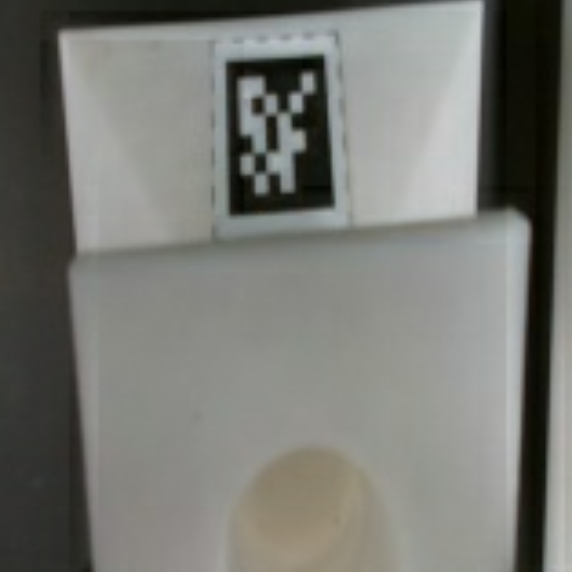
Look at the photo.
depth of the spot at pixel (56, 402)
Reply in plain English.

Looking through the camera, the spot at pixel (56, 402) is about 0.167 metres away.

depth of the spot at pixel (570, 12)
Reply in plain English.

Looking through the camera, the spot at pixel (570, 12) is about 0.157 metres away.

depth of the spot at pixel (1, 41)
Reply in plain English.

Looking through the camera, the spot at pixel (1, 41) is about 0.153 metres away.

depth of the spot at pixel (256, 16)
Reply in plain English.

Looking through the camera, the spot at pixel (256, 16) is about 0.156 metres away.

